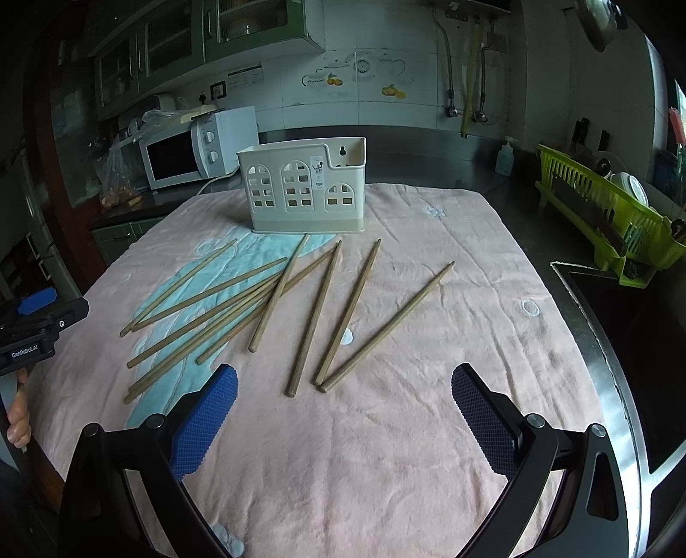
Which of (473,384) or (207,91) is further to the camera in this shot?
(207,91)

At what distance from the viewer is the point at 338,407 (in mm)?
198

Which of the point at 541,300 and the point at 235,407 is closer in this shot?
the point at 235,407

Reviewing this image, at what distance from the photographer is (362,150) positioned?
1.172 feet

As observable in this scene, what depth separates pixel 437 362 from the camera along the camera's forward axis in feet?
0.74

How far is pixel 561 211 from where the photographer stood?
0.48m

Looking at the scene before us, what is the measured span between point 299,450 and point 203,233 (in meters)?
0.43

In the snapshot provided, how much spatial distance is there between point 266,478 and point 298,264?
0.26 m

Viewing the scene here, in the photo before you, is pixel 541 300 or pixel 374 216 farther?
pixel 374 216

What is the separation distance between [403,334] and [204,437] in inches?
8.19

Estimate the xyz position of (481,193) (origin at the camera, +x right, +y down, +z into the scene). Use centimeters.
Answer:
(37.8, -26.6, 60.7)

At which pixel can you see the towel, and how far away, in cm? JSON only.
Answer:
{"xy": [386, 450], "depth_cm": 16.8}

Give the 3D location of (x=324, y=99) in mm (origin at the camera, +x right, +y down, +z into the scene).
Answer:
(-74, -805, 890)

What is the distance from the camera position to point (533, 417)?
0.201 feet

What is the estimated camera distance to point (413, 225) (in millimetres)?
419

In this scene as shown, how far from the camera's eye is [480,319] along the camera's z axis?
25.7cm

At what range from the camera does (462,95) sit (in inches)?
30.43

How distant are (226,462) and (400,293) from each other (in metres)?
0.24
